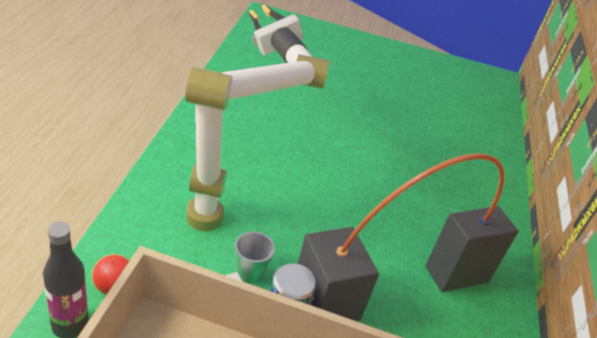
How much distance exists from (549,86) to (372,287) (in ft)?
2.72

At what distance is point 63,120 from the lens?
7.801 ft

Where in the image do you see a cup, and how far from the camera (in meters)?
[253, 250], 1.161 meters

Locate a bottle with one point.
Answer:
(65, 285)

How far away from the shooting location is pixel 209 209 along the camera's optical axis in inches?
47.19

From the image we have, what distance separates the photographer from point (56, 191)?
2099 millimetres

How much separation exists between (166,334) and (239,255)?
0.18 meters

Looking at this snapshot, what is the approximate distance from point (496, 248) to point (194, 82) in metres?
0.64

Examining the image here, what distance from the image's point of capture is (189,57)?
2.86m

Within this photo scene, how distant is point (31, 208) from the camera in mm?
2025

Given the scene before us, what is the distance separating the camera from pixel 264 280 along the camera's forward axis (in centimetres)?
115.8

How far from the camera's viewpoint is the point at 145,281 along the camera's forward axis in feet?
3.44

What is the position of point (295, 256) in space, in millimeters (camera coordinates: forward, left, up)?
(1214, 5, -171)

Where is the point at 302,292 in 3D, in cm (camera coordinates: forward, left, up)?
(101.3, -0.6, -20.2)

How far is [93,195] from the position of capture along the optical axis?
2.12 metres

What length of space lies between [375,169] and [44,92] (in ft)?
5.32
